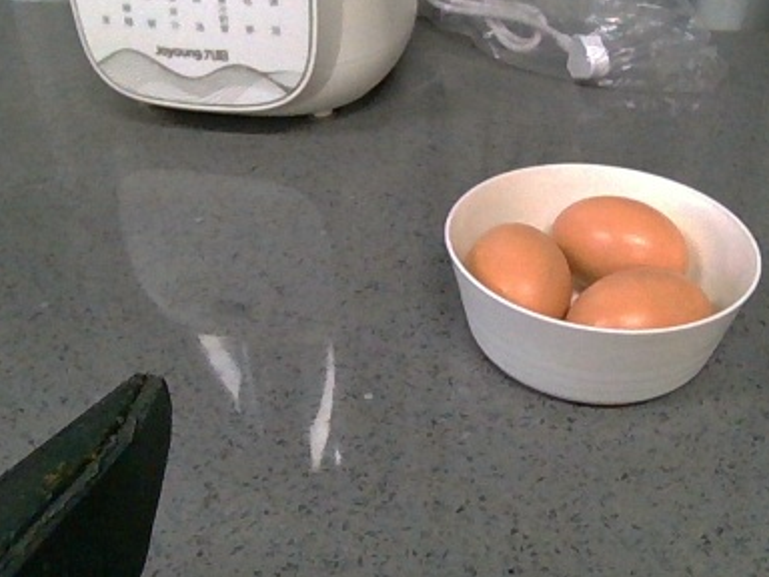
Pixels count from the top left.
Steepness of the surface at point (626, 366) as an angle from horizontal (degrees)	73
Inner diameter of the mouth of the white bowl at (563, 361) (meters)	0.11
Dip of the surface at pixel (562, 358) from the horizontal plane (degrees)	74
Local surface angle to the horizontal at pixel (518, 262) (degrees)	14
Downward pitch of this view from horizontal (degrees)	35
